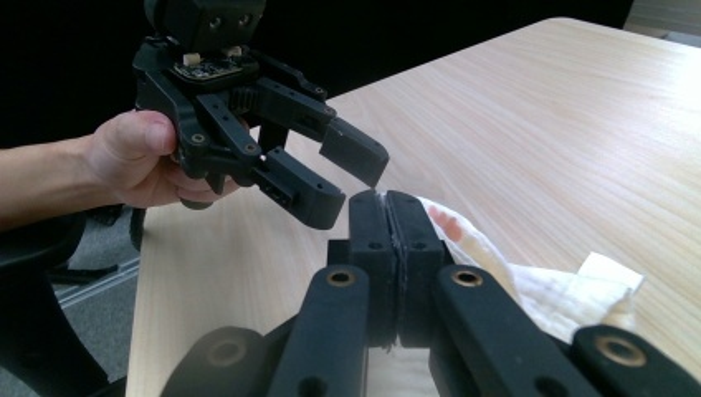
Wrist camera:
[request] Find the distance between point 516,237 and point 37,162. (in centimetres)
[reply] 33.6 cm
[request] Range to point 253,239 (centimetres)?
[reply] 30.6 cm
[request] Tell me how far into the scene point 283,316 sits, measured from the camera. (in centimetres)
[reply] 24.1 cm
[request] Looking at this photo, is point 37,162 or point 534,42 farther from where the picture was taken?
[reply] point 534,42
